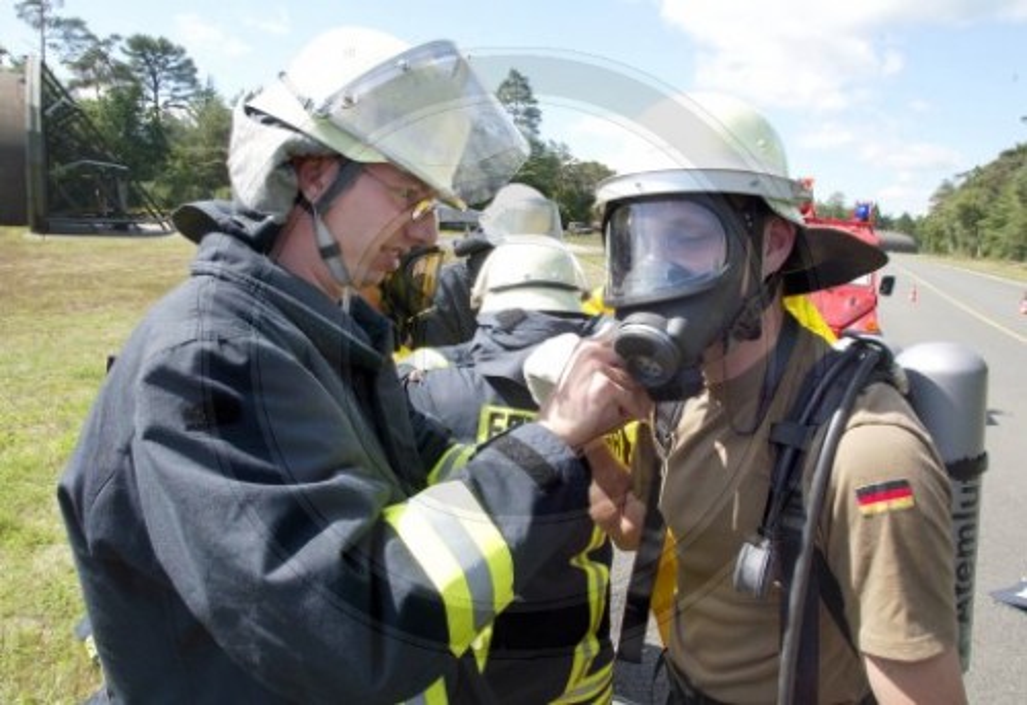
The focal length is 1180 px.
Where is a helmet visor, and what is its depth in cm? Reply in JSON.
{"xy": [430, 122], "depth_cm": 128.7}
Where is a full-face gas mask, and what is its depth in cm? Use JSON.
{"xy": [680, 284], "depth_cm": 134.8}
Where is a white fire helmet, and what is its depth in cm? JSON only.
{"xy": [374, 120], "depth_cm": 125.2}
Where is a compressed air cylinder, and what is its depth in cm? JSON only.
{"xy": [958, 447], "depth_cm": 142.6}
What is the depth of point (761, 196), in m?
1.379
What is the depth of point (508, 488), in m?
1.126
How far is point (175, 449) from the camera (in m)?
1.054
